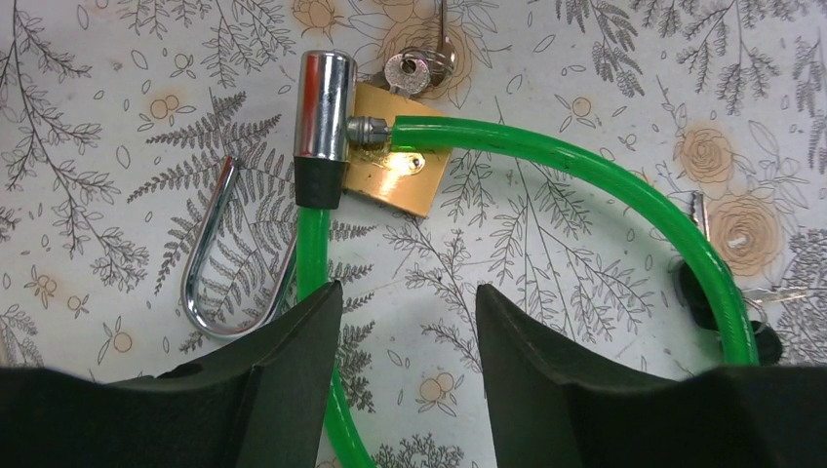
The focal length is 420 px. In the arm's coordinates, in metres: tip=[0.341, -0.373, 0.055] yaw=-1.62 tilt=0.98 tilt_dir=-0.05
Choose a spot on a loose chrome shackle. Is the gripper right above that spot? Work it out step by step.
Loose chrome shackle: pixel (221, 332)
Going straight down, the gripper lands at: (409, 289)
Error right in the image ≈ -0.083 m
Error up in the image ≈ -0.020 m
Image right, in the arm's axes = (cos(yaw), sin(yaw)) = (cos(-1.62), sin(-1.62)) = (-0.049, -0.999)
Image up, in the arm's axes = (-sin(yaw), cos(yaw)) = (0.999, -0.049)
Move = error right × image right + error up × image up = -0.083 × (-0.049, -0.999) + (-0.020) × (0.999, -0.049) = (-0.016, 0.084) m
New position = tip + move = (0.341, -0.373) + (-0.016, 0.084) = (0.325, -0.289) m
Distance to move = √((-0.016)² + 0.084²) = 0.086 m
Lined up (within 0.02 m)? 0.086 ≥ 0.02, so no
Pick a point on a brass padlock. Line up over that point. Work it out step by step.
Brass padlock: pixel (400, 179)
Going straight down, the gripper lands at: (409, 289)
Error right in the image ≈ -0.004 m
Error up in the image ≈ 0.046 m
Image right, in the arm's axes = (cos(yaw), sin(yaw)) = (cos(-1.62), sin(-1.62)) = (-0.049, -0.999)
Image up, in the arm's axes = (-sin(yaw), cos(yaw)) = (0.999, -0.049)
Move = error right × image right + error up × image up = -0.004 × (-0.049, -0.999) + 0.046 × (0.999, -0.049) = (0.046, 0.002) m
New position = tip + move = (0.341, -0.373) + (0.046, 0.002) = (0.387, -0.371) m
Distance to move = √(0.046² + 0.002²) = 0.046 m
Lined up to begin with (within 0.02 m)? 0.046 ≥ 0.02, so no
